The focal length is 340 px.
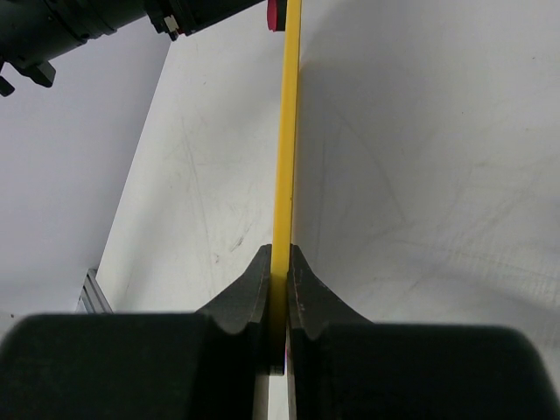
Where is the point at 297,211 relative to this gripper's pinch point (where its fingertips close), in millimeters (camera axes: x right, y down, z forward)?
(18, -21, 181)

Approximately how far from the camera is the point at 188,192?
518 mm

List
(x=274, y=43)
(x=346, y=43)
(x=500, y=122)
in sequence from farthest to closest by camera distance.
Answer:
(x=274, y=43) → (x=346, y=43) → (x=500, y=122)

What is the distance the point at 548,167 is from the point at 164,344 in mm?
228

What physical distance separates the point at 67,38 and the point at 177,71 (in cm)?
48.7

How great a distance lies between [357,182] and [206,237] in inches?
9.28

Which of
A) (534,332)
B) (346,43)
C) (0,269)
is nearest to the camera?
(534,332)

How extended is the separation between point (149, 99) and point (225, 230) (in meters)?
0.557

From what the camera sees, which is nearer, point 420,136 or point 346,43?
point 420,136

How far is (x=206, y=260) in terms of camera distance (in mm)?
435

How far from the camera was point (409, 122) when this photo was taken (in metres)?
0.261

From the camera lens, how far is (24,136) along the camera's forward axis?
2.251ft

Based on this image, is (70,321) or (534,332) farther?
(534,332)

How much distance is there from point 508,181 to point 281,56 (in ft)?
1.006

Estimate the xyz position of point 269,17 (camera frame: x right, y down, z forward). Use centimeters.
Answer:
(-1.0, -16.4, 28.2)

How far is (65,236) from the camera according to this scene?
0.770m

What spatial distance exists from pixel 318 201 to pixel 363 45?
15.2 centimetres

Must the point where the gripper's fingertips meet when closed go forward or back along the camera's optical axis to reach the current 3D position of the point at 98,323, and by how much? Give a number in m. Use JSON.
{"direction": "back", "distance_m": 0.116}

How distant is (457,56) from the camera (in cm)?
24.5

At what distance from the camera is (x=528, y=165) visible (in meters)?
0.196

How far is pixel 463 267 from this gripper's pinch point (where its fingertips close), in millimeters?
130

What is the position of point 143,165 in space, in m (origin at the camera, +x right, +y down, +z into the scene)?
(-0.283, -0.101, 0.703)

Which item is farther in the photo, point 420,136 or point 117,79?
point 117,79

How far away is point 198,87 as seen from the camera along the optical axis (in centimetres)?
58.6

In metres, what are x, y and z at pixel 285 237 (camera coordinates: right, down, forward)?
(0.002, 0.008, 0.118)

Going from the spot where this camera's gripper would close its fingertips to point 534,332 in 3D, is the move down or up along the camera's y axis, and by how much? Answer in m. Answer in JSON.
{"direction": "down", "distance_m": 0.045}

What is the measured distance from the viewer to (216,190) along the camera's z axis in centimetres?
45.6
